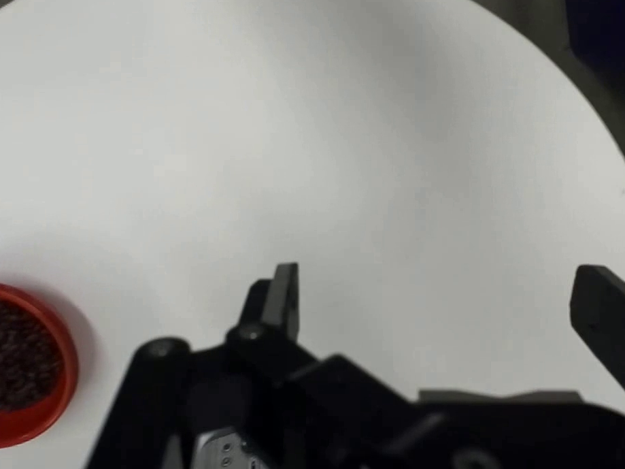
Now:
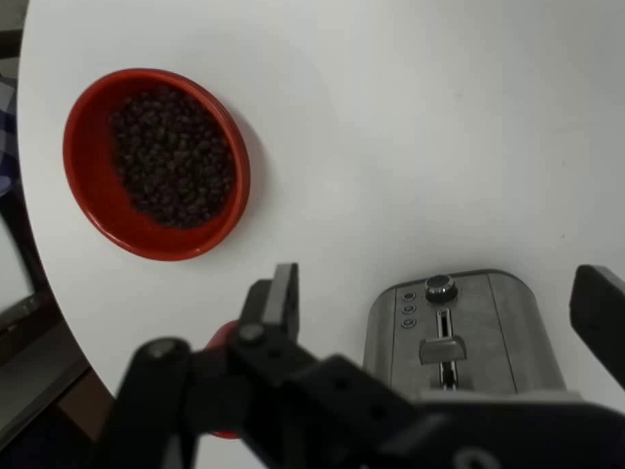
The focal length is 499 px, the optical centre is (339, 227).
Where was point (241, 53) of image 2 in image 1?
[69, 253]
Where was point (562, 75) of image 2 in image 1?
[333, 268]
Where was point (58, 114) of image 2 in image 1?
out of view
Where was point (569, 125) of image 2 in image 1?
[342, 302]
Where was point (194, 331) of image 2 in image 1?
out of view
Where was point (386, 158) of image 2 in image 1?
[204, 332]
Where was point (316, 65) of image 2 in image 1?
[139, 262]
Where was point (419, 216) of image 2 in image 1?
hidden
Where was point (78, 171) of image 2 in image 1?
out of view
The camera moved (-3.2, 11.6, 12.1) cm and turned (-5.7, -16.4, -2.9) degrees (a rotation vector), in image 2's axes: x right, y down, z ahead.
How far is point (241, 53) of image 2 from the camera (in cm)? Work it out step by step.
In image 1: (69, 253)
Lens distortion: small
Corrected for the turn = (69, 253) rotated by (5.7, 16.4, 2.9) degrees = (233, 194)
Parallax in y = 194 - 53 = 141 px
Pixels from centre = 194 - 227 = -33 px
Depth = (focal length · move down - pixels from centre · move ahead) / parallax = (499 · 11.6 - (-33) · 12.1) / 141 = (5788.4 - (-399.3)) / 141 = 6187.7 / 141 = 43.9 cm
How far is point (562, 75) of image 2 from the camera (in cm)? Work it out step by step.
In image 1: (333, 268)
Lens distortion: small
Corrected for the turn = (333, 268) rotated by (5.7, 16.4, 2.9) degrees = (478, 222)
Parallax in y = 222 - 75 = 147 px
Pixels from centre = 222 - 227 = -5 px
Depth = (focal length · move down - pixels from centre · move ahead) / parallax = (499 · 11.6 - (-5) · 12.1) / 147 = (5788.4 - (-60.5)) / 147 = 5848.9 / 147 = 39.8 cm
